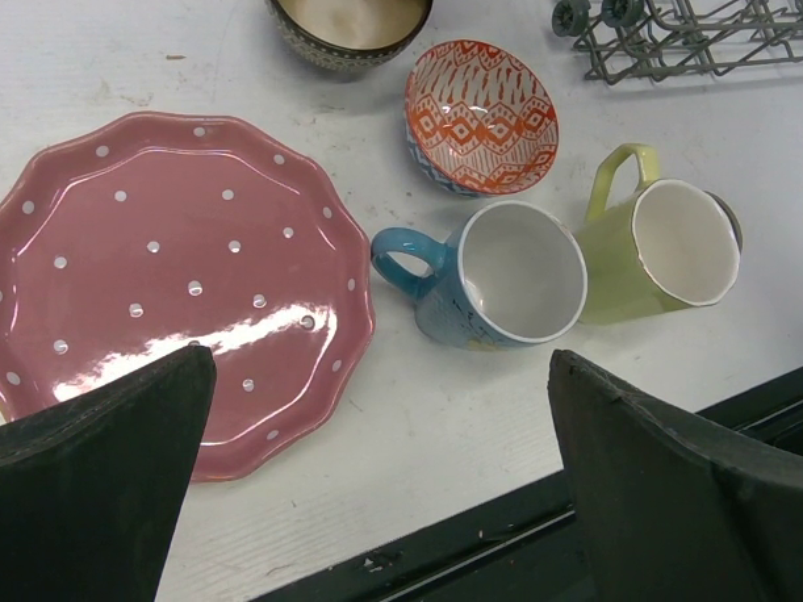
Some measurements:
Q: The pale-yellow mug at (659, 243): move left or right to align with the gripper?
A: Left
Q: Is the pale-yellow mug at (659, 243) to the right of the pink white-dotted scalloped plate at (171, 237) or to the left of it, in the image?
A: Right
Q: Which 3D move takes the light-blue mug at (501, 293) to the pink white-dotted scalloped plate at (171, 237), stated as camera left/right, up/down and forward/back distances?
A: 0.192 m left, 0.030 m up, 0.081 m back
